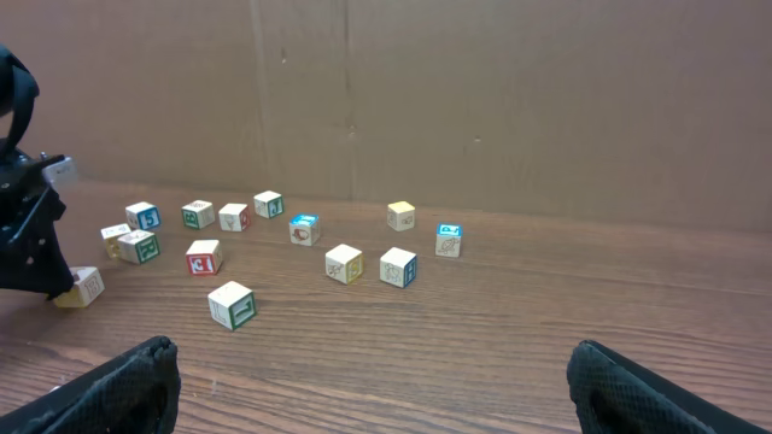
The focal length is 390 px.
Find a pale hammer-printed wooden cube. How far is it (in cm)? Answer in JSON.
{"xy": [232, 299], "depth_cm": 36.5}
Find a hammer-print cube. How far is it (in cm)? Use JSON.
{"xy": [142, 216], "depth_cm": 54.3}
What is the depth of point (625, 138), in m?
0.541
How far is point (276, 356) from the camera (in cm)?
34.2
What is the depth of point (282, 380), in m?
0.318
